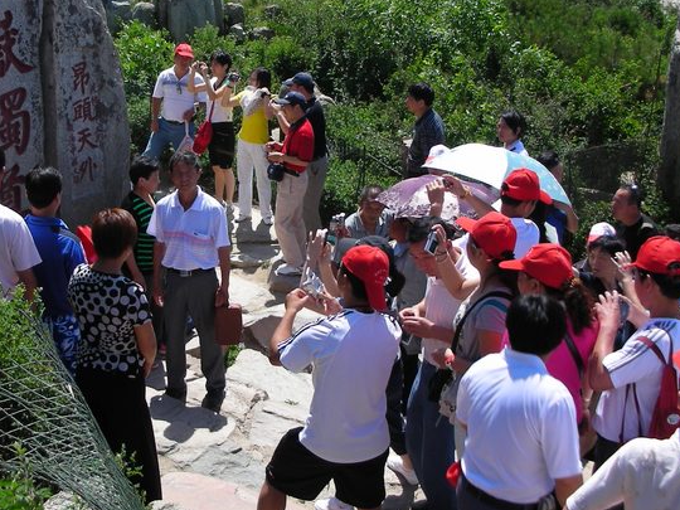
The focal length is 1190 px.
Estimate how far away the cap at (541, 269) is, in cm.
480.0
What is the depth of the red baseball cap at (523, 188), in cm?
625.0
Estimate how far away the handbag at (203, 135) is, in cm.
1180.0
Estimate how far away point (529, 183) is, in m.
6.180
